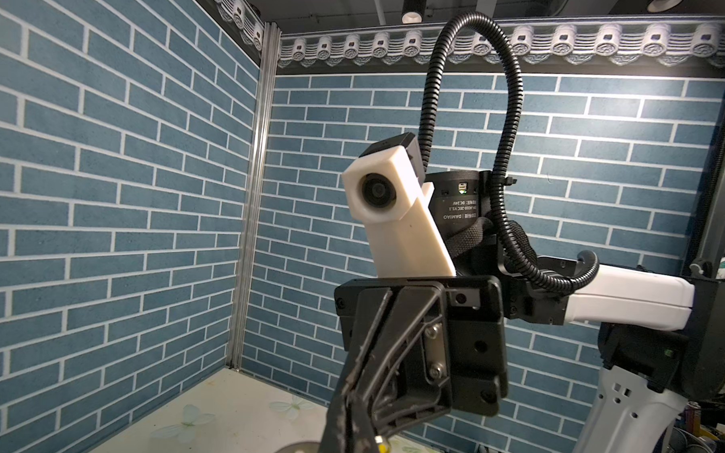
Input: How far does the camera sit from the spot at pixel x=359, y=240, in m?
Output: About 0.739 m
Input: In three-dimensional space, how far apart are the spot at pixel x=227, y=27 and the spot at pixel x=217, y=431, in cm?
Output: About 86.5 cm
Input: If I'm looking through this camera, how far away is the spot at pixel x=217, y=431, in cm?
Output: About 53.1 cm
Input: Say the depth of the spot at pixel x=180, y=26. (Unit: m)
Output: About 0.549 m
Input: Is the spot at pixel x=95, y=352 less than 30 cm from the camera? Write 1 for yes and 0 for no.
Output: 0
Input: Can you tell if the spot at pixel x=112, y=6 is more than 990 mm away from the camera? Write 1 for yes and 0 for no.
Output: 0
